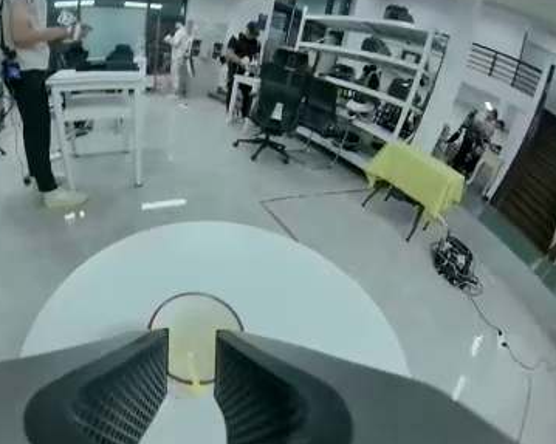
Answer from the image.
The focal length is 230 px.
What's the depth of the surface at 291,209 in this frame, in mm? 1973 millimetres
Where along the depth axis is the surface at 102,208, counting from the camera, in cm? 129 centimetres
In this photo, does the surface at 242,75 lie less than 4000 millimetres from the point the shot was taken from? yes
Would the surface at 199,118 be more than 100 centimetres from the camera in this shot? yes
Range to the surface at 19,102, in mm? 697 millimetres
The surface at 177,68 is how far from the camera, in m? 4.54 metres
